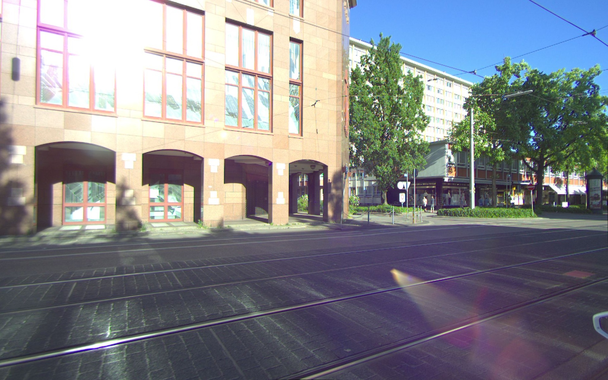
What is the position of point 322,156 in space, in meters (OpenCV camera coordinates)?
(0.98, -2.08, 18.97)

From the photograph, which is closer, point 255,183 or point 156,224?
point 156,224

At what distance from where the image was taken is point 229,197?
62.6ft

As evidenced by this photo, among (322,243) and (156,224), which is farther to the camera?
(156,224)

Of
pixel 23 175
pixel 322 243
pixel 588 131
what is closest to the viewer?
pixel 322 243

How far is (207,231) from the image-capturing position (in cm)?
1329

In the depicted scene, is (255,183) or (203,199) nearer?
(203,199)

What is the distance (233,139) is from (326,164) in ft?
19.5

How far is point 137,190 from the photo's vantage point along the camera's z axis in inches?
547

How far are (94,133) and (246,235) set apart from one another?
7.84 meters

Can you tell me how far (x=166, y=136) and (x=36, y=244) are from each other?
7.03 meters

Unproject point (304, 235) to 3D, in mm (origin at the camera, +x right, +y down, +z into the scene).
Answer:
(-75, 1522, 11340)

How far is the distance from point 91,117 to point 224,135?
18.4ft

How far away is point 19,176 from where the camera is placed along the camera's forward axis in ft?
39.0

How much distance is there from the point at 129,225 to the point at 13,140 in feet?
16.5

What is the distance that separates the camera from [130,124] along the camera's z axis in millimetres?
13772

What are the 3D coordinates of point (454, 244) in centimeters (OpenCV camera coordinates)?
(422, 142, 888)

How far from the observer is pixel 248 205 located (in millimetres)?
26657

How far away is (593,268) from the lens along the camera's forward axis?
5997 millimetres

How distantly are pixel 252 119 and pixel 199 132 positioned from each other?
304 cm

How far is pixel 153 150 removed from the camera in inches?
667

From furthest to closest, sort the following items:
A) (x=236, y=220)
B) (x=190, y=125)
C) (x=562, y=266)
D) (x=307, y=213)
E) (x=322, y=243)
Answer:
(x=307, y=213) → (x=236, y=220) → (x=190, y=125) → (x=322, y=243) → (x=562, y=266)

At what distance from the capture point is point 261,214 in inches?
798
